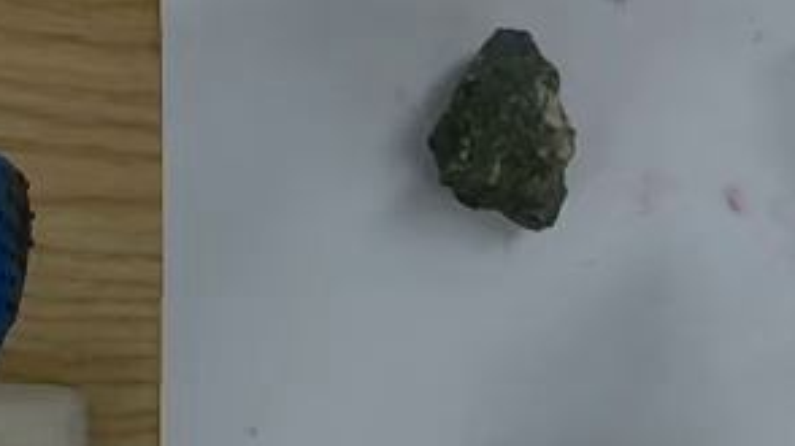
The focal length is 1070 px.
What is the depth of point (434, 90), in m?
0.163
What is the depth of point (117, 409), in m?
0.173
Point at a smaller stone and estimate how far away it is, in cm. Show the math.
Position in the image: (501, 141)
Opposite edges: (476, 207), (554, 68)
Size in pixels = √((554 - 476)² + (207 - 68)²) = 159 px
True size ≈ 2.3 cm
Depth = focal length · true size / size in pixels = 1070 · 2.3 / 159 = 15.5 cm
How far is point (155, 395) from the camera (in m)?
0.173
